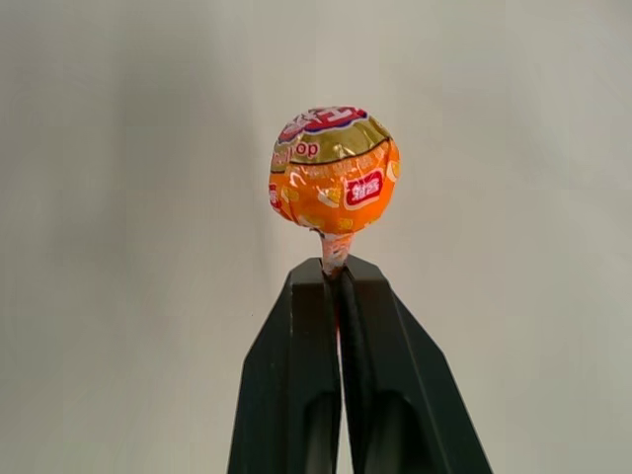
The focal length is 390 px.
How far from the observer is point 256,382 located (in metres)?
0.063

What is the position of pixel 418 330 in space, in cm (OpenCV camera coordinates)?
(2.0, 1.7, 7.0)

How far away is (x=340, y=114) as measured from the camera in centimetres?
8.5

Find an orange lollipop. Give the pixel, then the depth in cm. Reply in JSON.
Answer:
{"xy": [335, 171], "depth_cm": 7.8}

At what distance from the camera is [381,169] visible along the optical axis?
0.267 feet

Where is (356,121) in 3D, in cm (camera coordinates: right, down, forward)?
(1.0, -2.5, 8.3)

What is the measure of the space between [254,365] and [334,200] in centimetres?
3.5

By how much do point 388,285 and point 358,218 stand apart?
0.050 feet

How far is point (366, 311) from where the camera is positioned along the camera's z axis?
0.235ft

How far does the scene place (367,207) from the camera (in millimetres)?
81

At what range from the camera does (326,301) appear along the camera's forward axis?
0.076 m

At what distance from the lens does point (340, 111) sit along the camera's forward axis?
3.38 inches

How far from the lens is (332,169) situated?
78 mm
